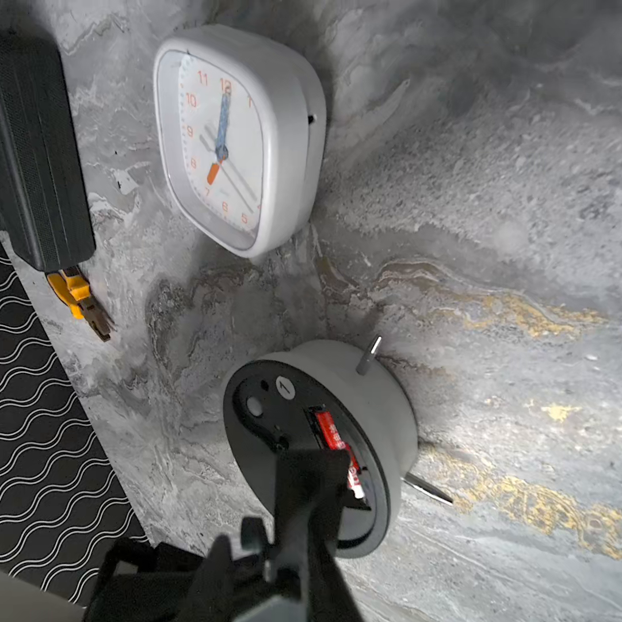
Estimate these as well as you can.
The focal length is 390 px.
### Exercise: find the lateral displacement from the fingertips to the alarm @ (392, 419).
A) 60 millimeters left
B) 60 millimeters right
B

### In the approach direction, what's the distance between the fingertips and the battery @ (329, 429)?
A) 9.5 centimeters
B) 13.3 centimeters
A

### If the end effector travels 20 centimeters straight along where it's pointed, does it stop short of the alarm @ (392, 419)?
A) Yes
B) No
B

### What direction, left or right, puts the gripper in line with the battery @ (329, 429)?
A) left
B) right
B

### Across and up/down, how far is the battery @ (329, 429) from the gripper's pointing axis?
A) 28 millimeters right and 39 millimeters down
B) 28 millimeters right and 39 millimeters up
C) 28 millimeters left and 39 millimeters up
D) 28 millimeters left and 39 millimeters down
A

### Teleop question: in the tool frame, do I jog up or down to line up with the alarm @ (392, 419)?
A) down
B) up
A

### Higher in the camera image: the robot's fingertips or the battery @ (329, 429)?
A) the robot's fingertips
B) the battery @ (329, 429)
B

